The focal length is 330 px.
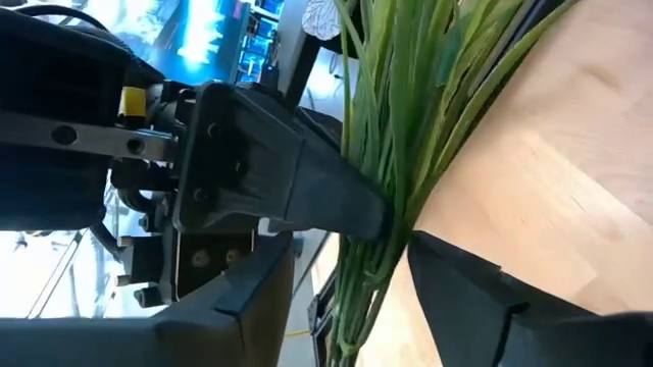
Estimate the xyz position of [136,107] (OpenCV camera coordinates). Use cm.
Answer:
(-7.8, -3.2, 13.3)

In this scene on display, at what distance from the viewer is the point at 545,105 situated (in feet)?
1.065

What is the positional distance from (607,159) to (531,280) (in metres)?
0.121

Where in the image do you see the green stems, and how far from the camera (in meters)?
(393, 153), 0.101 meters

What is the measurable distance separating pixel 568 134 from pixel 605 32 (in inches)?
3.54

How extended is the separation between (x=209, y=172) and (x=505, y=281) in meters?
0.103

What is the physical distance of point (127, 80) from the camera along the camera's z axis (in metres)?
0.128

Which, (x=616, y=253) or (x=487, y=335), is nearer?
(x=487, y=335)

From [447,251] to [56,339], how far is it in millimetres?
77

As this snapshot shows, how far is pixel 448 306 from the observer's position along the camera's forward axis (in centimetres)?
7.7

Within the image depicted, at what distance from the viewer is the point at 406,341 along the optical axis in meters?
0.459

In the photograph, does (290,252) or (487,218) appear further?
(487,218)

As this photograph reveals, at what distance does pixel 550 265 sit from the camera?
0.939 feet

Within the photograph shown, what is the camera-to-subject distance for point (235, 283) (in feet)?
0.222

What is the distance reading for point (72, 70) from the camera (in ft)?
0.340

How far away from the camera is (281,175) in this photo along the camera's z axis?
12.1cm

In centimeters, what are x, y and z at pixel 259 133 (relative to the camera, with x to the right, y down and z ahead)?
(-2.6, -2.0, 12.4)

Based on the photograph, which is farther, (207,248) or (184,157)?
(207,248)
